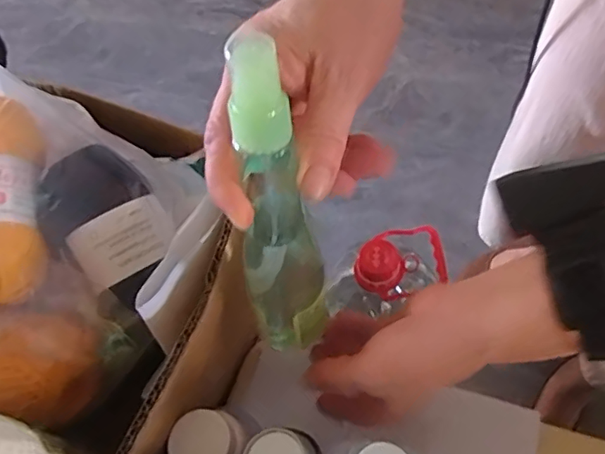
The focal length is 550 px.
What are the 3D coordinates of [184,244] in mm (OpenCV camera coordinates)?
(-66, 11, 327)

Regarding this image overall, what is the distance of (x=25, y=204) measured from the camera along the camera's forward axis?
34.8 centimetres

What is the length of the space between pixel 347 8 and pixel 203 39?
3.898ft

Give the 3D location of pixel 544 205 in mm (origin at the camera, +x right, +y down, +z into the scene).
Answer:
(125, -11, 272)

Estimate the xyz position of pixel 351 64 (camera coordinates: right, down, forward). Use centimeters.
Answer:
(2.1, -6.8, 23.3)

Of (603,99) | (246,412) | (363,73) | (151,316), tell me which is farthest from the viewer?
(603,99)

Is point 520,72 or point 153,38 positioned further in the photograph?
point 153,38

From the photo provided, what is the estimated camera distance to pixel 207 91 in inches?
50.16

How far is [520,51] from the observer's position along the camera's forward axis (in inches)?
46.72

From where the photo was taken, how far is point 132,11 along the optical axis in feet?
4.95

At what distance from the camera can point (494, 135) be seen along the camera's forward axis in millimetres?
1146

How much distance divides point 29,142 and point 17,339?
11.9cm

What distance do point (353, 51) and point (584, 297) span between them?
0.512 feet

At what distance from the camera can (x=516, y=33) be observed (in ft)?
3.91

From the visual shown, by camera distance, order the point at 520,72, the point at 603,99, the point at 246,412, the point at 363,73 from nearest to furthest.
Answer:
the point at 363,73 → the point at 246,412 → the point at 603,99 → the point at 520,72

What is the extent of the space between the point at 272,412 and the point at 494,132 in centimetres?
92.4

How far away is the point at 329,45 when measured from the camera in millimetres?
231

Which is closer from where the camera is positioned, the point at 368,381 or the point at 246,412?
the point at 368,381

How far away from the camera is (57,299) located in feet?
1.29

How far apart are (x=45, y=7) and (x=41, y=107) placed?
138.3 cm

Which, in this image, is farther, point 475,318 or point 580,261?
point 475,318

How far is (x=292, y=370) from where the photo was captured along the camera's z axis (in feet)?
1.38

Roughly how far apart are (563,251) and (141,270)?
245 millimetres
